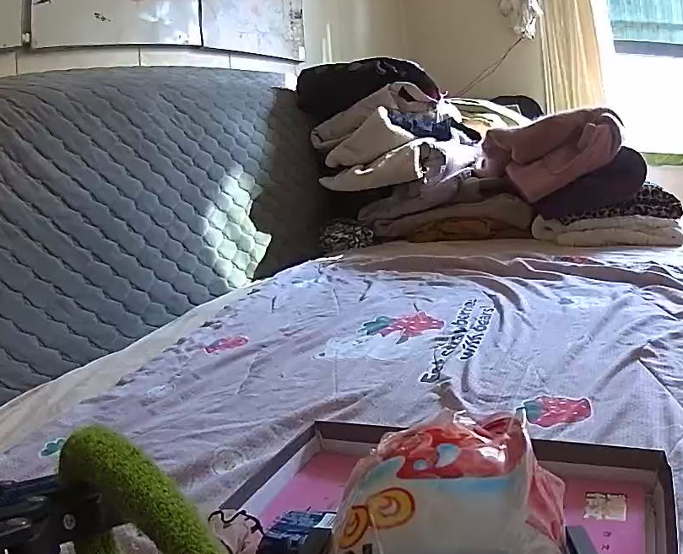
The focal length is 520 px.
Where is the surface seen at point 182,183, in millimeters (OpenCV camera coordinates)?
(-361, -223, 1132)

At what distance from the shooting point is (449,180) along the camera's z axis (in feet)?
4.496

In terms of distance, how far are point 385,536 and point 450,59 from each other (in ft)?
9.689

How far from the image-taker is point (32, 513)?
0.126 metres

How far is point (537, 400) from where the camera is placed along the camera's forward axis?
0.473m

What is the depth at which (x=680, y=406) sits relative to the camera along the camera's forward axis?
40.5 centimetres

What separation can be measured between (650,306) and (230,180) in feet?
3.230

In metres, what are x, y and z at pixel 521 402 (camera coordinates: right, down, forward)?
(0.175, 0.121, 0.475)

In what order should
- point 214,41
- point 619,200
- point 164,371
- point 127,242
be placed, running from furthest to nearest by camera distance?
point 214,41
point 619,200
point 127,242
point 164,371

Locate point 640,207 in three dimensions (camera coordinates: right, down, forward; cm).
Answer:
(71.7, -20.7, 113.0)

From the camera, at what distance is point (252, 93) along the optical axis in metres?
1.429

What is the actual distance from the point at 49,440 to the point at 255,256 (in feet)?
2.653

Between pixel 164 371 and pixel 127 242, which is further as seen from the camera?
pixel 127 242

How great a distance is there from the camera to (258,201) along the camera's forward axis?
1342mm

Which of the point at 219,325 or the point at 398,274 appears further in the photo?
the point at 398,274

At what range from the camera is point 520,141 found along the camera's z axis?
123.6 cm

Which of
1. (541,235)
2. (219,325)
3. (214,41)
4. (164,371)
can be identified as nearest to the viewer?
(164,371)

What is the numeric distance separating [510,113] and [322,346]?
1.577m

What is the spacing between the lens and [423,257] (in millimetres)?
1024

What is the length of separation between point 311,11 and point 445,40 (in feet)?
3.199

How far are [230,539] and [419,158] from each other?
119.7cm

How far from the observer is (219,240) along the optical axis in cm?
120.8

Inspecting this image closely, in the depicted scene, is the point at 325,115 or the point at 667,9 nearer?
the point at 325,115
